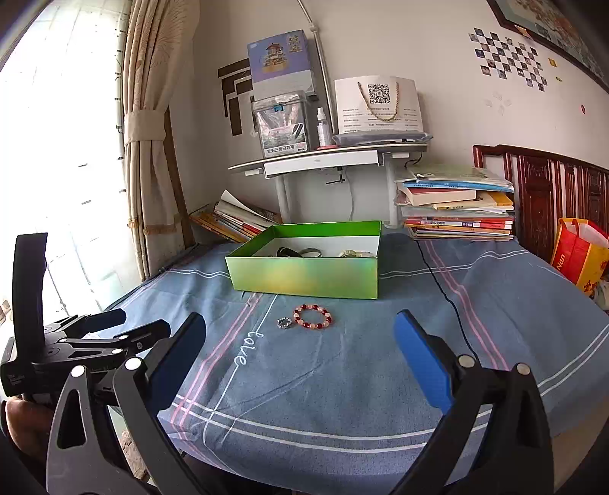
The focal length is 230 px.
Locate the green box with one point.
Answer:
(304,276)

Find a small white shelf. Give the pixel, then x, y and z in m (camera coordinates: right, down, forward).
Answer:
[327,160], at (0.055, -0.178, 0.457)

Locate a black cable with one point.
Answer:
(444, 293)

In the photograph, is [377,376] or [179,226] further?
[179,226]

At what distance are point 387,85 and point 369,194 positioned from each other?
0.36m

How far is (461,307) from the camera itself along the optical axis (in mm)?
275

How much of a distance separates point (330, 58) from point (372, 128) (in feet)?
1.08

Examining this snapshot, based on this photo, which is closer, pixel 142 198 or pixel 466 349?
pixel 466 349

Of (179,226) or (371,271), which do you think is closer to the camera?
(371,271)

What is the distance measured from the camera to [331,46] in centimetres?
57.4

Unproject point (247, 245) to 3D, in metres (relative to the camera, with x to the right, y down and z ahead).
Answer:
(-0.115, -0.004, 0.494)

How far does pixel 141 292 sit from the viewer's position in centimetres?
48.5

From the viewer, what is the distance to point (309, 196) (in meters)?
0.79

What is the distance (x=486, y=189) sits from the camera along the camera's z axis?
408mm

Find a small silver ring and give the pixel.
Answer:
[284, 323]

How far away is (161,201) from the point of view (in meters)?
0.57

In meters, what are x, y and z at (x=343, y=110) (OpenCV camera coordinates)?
(0.117, -0.374, 0.559)

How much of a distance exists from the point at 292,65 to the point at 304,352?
0.74m

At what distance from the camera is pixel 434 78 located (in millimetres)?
535

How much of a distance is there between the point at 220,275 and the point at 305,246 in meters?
0.21

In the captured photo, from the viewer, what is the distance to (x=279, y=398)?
21.0cm
